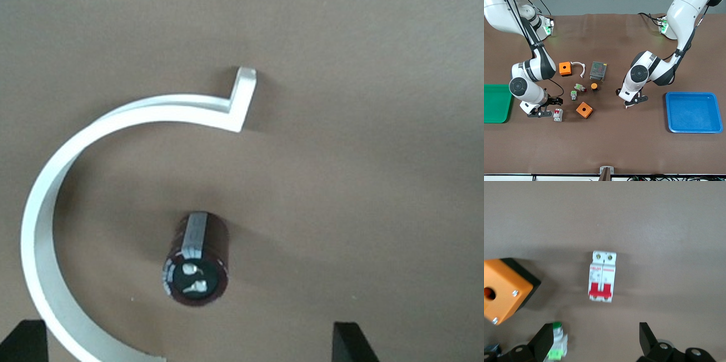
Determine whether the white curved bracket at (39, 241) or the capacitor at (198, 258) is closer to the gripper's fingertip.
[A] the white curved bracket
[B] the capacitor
B
